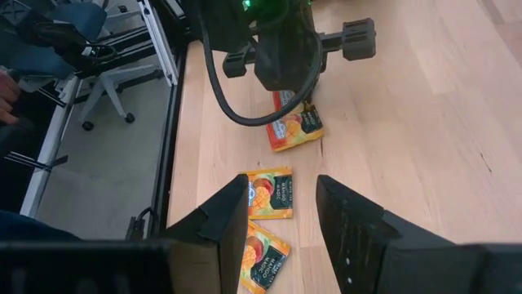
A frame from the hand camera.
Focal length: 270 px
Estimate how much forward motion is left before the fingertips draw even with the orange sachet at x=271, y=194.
Around 199 mm.
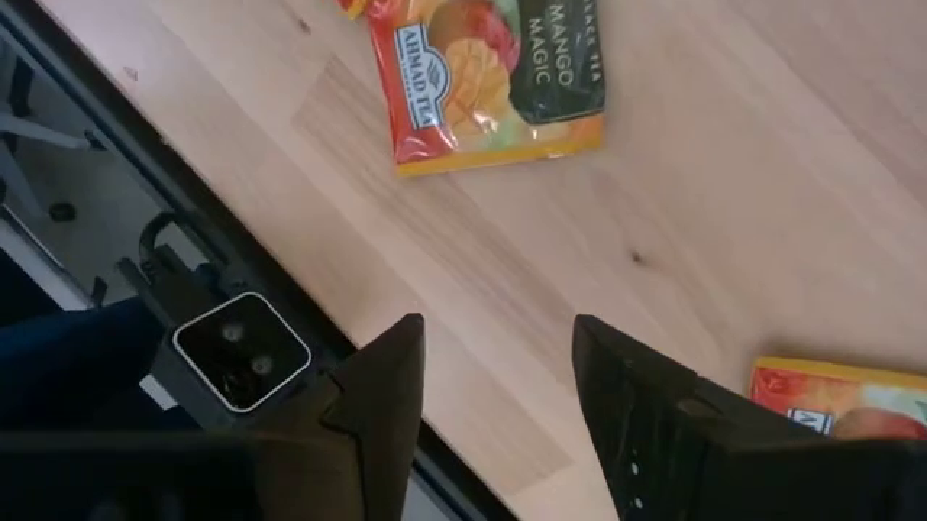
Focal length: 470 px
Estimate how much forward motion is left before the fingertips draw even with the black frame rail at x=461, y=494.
Around 67 mm.
